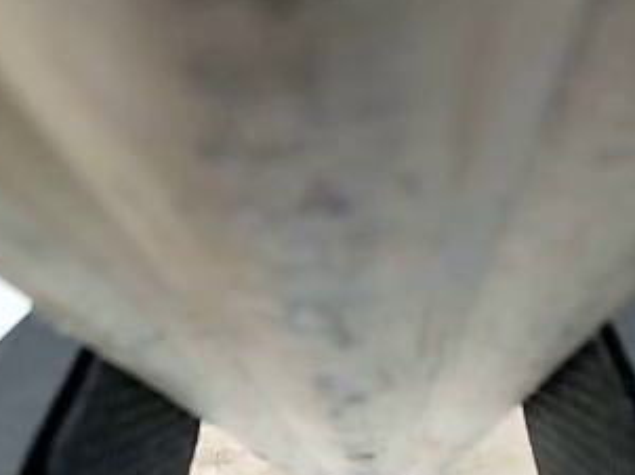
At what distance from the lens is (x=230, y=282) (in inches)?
2.23

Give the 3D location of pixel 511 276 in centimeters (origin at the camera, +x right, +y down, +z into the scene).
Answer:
(1.7, 0.3, 5.5)

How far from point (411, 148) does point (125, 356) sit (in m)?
0.042

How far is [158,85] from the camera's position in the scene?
40 millimetres

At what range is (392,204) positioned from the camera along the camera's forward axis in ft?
0.154

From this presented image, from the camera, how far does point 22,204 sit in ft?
0.164

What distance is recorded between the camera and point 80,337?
0.222 ft

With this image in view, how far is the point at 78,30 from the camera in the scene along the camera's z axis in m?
0.038

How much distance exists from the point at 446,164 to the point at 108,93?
0.073ft

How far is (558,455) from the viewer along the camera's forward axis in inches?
2.85

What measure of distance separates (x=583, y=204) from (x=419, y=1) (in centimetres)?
2.3

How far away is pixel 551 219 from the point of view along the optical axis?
0.159 feet

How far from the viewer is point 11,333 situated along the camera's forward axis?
0.071 metres

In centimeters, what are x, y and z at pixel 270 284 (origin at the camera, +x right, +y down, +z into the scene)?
(-0.4, 0.4, 5.6)

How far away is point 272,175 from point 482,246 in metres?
0.018

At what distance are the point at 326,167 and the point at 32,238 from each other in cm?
2.5

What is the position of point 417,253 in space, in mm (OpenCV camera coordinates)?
(8, 1, 52)
